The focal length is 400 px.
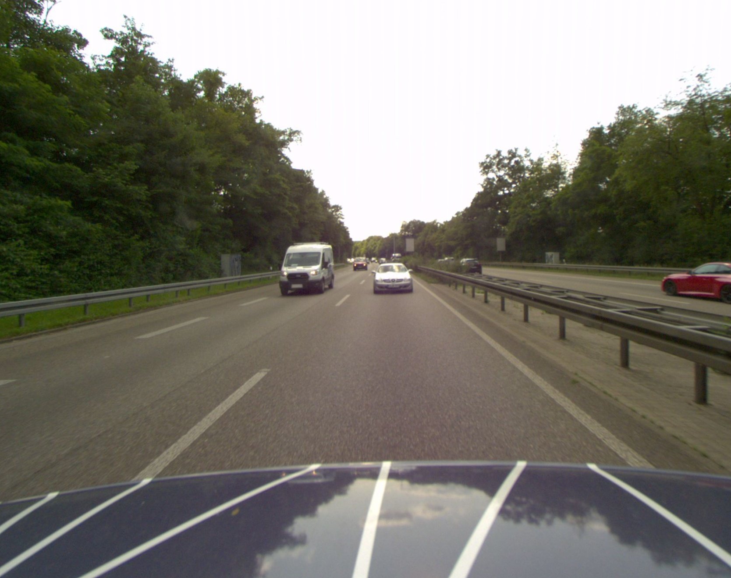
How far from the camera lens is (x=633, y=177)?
24.3 m

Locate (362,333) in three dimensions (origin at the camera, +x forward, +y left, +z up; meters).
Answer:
(9.07, 0.02, -0.99)

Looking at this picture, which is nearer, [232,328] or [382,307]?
[232,328]

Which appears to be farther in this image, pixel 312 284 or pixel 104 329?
pixel 312 284

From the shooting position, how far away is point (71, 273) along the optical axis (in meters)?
14.2

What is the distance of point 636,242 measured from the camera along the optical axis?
30.9 metres

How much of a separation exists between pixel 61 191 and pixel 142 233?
12.3 ft

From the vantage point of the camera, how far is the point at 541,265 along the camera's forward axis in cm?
4267

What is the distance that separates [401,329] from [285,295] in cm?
1065

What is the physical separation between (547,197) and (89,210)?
4229cm

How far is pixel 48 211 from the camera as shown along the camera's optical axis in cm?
1366

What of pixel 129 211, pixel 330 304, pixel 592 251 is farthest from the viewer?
pixel 592 251

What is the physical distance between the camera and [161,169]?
21.4 metres

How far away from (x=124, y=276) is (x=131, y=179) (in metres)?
4.17

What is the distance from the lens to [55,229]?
1437cm

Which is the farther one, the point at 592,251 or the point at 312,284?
the point at 592,251

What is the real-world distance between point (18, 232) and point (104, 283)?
11.4 ft

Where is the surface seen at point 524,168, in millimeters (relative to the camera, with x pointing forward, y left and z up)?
(58451, -24544, 18407)

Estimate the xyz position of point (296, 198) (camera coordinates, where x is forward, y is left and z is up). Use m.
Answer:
(43.78, 7.40, 10.08)

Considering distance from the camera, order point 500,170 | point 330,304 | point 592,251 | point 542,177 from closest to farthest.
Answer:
1. point 330,304
2. point 592,251
3. point 542,177
4. point 500,170

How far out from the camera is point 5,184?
1357 centimetres

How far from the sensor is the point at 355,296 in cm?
1782

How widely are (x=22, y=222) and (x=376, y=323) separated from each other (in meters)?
11.7
